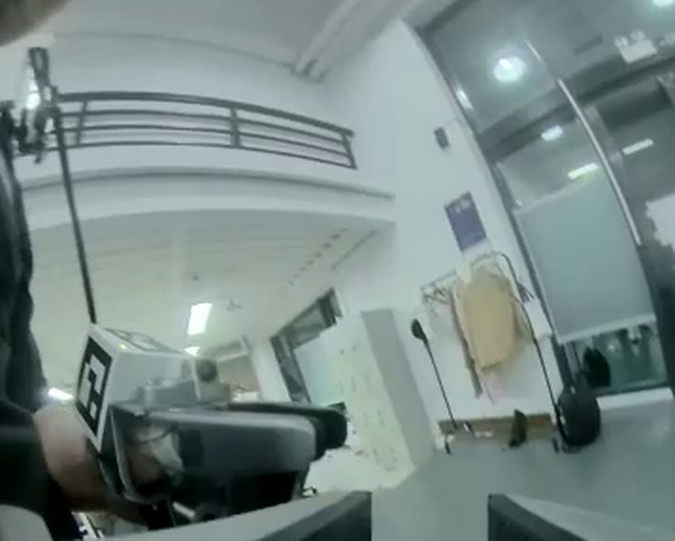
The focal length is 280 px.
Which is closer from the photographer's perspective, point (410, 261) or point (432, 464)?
point (432, 464)

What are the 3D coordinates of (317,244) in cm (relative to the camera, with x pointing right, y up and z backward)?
(-25.3, 33.5, -380.9)

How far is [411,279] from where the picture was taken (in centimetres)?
290.9

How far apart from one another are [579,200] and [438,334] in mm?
1765

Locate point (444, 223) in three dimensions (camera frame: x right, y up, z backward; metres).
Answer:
(0.965, 0.475, -2.587)

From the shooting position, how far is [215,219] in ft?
7.230

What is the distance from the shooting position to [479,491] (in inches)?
50.95

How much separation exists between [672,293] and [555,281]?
98.3cm

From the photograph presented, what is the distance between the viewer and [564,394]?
1.390 meters

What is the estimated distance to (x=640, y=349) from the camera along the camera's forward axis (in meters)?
1.356

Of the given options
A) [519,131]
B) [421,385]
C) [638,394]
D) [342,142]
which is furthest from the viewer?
[342,142]

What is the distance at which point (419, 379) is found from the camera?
2838mm

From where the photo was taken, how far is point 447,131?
254.6 centimetres

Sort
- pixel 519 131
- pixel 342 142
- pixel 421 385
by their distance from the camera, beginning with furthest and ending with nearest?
pixel 342 142
pixel 421 385
pixel 519 131

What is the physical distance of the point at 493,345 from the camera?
182.8cm

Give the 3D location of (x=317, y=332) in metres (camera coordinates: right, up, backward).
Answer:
(-0.377, -1.091, -5.118)

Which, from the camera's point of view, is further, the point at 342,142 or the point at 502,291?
the point at 342,142

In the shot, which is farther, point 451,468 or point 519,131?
point 519,131

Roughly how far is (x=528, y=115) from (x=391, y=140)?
1416mm

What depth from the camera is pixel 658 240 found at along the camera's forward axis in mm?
1297

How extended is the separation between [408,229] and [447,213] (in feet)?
1.602

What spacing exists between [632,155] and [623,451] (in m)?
2.227

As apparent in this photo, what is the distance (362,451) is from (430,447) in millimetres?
1008
